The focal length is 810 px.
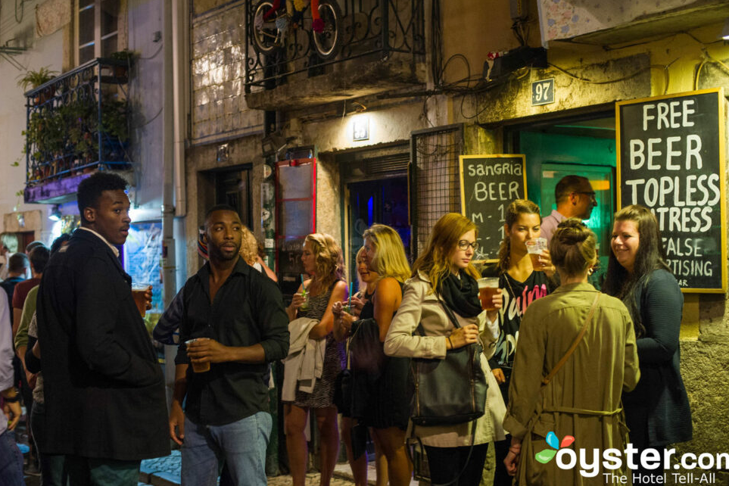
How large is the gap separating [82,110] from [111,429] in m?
10.1

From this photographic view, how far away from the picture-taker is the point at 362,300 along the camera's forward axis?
6.07 metres

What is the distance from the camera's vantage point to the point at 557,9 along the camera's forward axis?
5.87 metres

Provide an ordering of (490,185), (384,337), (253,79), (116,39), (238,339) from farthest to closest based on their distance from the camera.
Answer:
(116,39), (253,79), (490,185), (384,337), (238,339)

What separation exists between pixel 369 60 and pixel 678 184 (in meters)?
3.52

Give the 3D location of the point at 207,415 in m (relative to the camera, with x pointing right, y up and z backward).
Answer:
(-0.87, -0.95, -4.47)

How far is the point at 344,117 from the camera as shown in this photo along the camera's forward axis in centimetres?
903

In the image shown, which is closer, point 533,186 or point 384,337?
point 384,337

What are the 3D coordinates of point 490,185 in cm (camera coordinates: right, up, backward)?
(111, 50, -710)

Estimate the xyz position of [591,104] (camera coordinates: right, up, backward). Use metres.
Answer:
(1.79, 1.09, -6.35)

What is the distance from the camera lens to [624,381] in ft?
13.9

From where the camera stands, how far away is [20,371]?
24.2 feet

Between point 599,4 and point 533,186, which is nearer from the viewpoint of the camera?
point 599,4

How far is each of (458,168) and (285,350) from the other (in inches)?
131

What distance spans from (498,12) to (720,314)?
10.8ft

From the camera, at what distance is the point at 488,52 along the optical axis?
720 centimetres

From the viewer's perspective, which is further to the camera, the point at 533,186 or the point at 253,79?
the point at 253,79

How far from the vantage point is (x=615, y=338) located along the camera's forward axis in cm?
398

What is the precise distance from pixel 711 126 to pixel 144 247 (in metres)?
9.21

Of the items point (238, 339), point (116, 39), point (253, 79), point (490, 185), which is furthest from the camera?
point (116, 39)

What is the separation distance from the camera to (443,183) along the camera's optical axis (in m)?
7.55

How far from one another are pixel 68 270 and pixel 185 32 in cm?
837

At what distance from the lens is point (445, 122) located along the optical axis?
7.71 metres
